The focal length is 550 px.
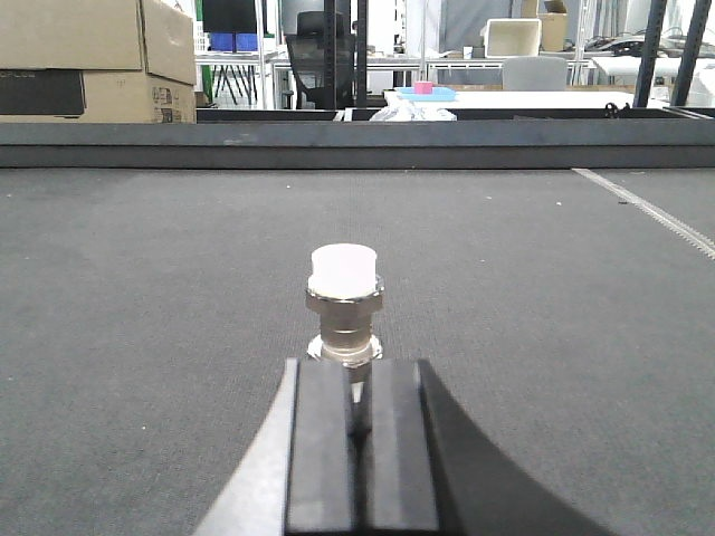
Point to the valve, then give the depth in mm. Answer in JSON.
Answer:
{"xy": [345, 302], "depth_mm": 338}

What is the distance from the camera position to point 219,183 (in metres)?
0.863

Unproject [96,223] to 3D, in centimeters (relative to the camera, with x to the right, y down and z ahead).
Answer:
(-32.6, -3.2, 69.9)

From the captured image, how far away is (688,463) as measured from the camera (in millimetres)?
312

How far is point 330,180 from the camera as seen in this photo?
0.881 meters

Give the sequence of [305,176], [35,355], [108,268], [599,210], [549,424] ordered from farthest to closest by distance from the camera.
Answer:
1. [305,176]
2. [599,210]
3. [108,268]
4. [35,355]
5. [549,424]

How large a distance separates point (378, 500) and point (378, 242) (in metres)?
0.560

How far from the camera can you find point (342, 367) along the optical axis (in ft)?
0.344

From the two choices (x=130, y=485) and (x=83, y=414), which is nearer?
(x=130, y=485)

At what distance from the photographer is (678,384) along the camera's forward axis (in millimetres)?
379

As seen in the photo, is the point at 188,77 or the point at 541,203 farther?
the point at 188,77

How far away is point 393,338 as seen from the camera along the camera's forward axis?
0.439 meters

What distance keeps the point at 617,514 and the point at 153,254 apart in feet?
1.640

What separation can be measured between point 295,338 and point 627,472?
0.246m

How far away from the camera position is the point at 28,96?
35.91 inches

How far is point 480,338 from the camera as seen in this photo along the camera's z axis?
437 millimetres

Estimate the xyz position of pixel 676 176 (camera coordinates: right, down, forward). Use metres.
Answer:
(0.503, -0.114, 0.876)
